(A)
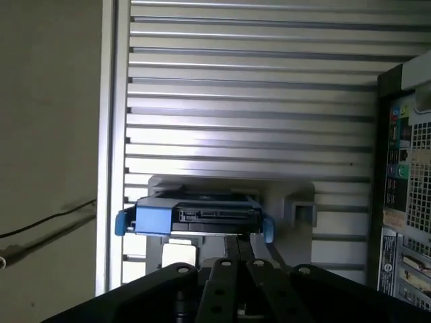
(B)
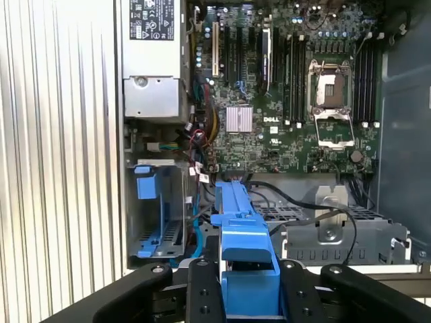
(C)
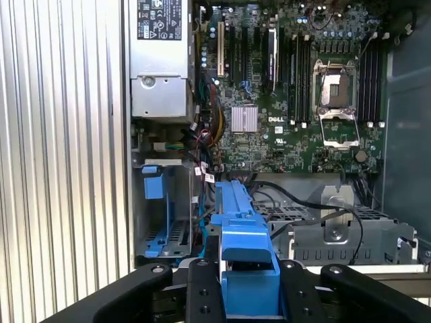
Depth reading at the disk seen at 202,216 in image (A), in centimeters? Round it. Its depth is about 21 centimeters.
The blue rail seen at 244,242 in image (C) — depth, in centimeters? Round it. 11 centimeters, roughly.
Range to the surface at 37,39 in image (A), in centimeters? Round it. Depth: 118 centimeters.
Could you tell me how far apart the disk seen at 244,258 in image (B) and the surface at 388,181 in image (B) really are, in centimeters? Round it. I'd say 45 centimeters.
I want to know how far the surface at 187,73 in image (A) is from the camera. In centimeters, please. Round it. About 36 centimeters.
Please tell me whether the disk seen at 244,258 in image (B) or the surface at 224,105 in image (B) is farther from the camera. The surface at 224,105 in image (B) is more distant.
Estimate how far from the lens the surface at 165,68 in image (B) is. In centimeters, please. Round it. About 31 centimeters.
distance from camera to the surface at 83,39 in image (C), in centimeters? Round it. Close to 48 centimeters.
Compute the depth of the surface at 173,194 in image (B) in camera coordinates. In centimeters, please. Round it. About 47 centimeters from the camera.
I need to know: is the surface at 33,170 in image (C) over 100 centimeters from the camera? Nope
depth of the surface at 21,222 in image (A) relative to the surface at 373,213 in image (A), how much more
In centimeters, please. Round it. The surface at 21,222 in image (A) is farther by 83 centimeters.
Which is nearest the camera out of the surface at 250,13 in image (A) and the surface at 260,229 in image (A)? Going with the surface at 260,229 in image (A).
